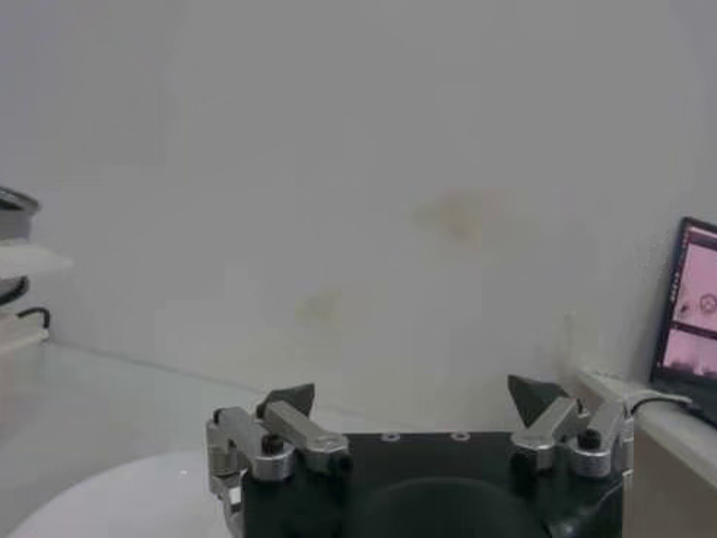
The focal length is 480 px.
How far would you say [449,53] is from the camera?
653 millimetres

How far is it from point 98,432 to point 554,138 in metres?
0.67

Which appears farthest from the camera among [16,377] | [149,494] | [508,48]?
[508,48]

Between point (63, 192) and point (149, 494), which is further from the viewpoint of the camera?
point (63, 192)

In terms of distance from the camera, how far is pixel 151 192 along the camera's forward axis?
2.253ft

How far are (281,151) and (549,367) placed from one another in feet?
1.64

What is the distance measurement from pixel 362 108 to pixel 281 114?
11.1 centimetres

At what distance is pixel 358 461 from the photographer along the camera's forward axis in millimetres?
153

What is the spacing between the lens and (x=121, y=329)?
0.69m

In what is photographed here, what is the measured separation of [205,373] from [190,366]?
0.02 meters

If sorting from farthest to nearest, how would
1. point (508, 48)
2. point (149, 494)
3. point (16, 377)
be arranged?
point (508, 48)
point (16, 377)
point (149, 494)

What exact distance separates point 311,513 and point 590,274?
26.21 inches

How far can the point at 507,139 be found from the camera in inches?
26.21

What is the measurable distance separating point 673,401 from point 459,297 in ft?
0.98

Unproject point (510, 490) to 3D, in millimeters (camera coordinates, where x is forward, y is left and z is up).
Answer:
(135, -44, -64)

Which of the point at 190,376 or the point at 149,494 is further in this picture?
the point at 190,376

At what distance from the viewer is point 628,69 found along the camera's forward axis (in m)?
0.66

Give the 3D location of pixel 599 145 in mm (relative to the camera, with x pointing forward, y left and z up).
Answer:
(668, -346, 177)

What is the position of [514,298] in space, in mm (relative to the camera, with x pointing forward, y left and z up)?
(692, -230, -44)

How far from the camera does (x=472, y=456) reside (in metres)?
0.15

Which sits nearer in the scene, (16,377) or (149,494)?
(149,494)

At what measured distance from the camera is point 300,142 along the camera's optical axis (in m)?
0.67

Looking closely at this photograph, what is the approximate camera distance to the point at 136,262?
68.3 cm
